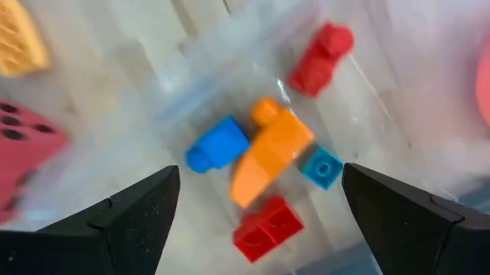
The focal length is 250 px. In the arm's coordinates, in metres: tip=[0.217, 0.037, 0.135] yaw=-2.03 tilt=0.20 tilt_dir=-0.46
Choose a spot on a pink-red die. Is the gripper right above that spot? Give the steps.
Pink-red die: at (33, 138)
Going straight down, the gripper lands at: (255, 135)
Error right in the picture ≈ -0.193 m
Error up in the picture ≈ 0.000 m
Picture right, in the arm's axes = (cos(yaw), sin(yaw)) = (cos(-2.03), sin(-2.03)) = (-0.443, -0.896)
Picture up, in the arm's axes = (-sin(yaw), cos(yaw)) = (0.896, -0.443)
Move = error right * picture right + error up * picture up = -0.193 * (-0.443, -0.896) + 0.000 * (0.896, -0.443) = (0.085, 0.173) m
Goal = tip + move = (0.217, 0.037) + (0.085, 0.173) = (0.302, 0.210) m
Distance to move = sqrt(0.085^2 + 0.173^2) = 0.193 m
Lined up (within 0.02 m)? 0.193 >= 0.02, so no
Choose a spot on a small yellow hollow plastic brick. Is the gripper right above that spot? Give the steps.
Small yellow hollow plastic brick: at (24, 57)
Going straight down, the gripper lands at: (255, 135)
Error right in the picture ≈ -0.199 m
Error up in the picture ≈ 0.068 m
Picture right, in the arm's axes = (cos(yaw), sin(yaw)) = (cos(-2.03), sin(-2.03)) = (-0.443, -0.896)
Picture up, in the arm's axes = (-sin(yaw), cos(yaw)) = (0.896, -0.443)
Move = error right * picture right + error up * picture up = -0.199 * (-0.443, -0.896) + 0.068 * (0.896, -0.443) = (0.149, 0.148) m
Goal = tip + move = (0.217, 0.037) + (0.149, 0.148) = (0.366, 0.185) m
Distance to move = sqrt(0.149^2 + 0.148^2) = 0.210 m
Lined up (within 0.02 m)? 0.210 >= 0.02, so no
